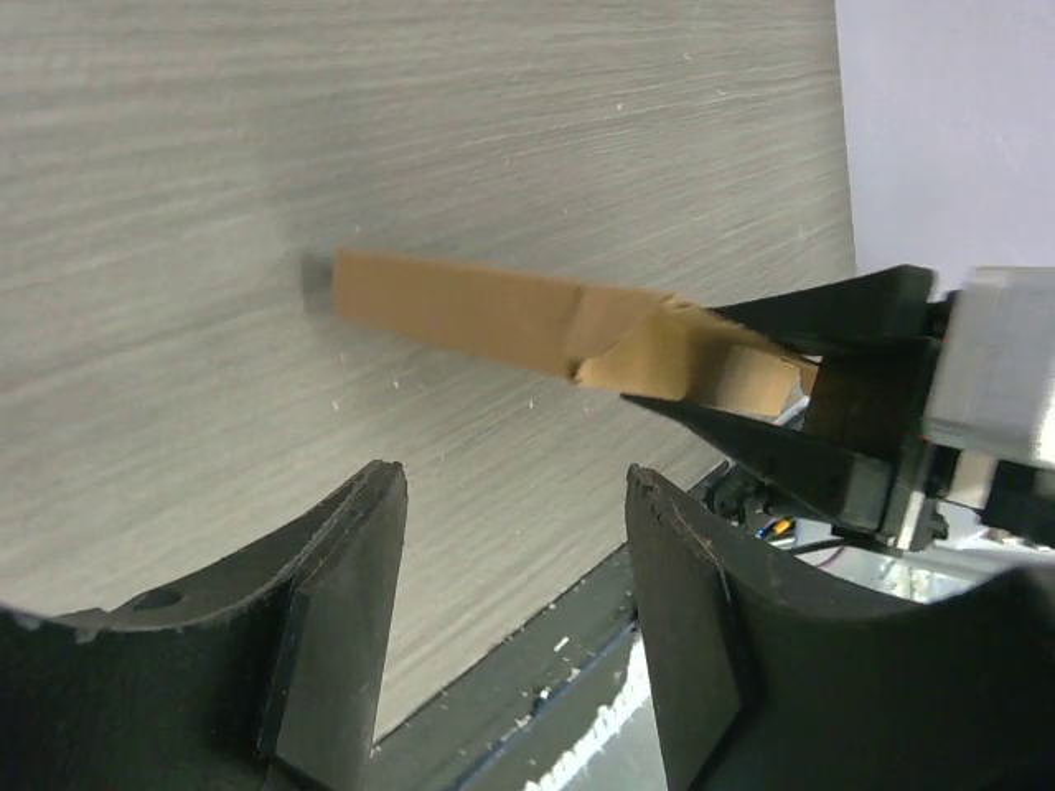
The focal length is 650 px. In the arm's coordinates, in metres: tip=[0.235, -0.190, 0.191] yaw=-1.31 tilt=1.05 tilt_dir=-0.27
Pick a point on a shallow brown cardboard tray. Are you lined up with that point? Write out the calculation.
Shallow brown cardboard tray: pixel (638, 341)
Going straight down, the gripper lands at: (245, 432)
Offset right in the picture ~ 0.081 m
Offset up in the picture ~ 0.036 m
Picture right, in the arm's axes = (cos(yaw), sin(yaw)) = (cos(-1.31), sin(-1.31)) = (0.258, -0.966)
Picture up, in the arm's axes = (-sin(yaw), cos(yaw)) = (0.966, 0.258)
Move = offset right * picture right + offset up * picture up = 0.081 * (0.258, -0.966) + 0.036 * (0.966, 0.258) = (0.056, -0.069) m
Target = tip + move = (0.235, -0.190) + (0.056, -0.069) = (0.291, -0.259) m
Length of the move = sqrt(0.056**2 + (-0.069)**2) = 0.089 m
Lined up (within 0.02 m)? 0.089 >= 0.02, so no
